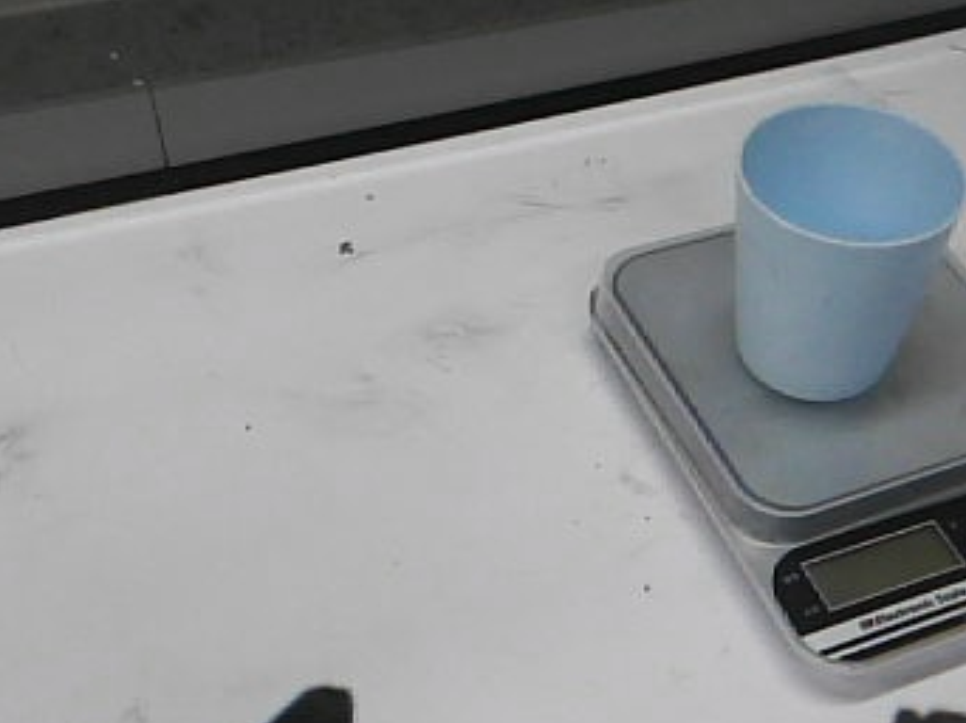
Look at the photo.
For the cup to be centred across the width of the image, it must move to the left.
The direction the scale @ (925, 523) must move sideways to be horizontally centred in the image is left.
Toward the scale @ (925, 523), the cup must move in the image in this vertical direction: down.
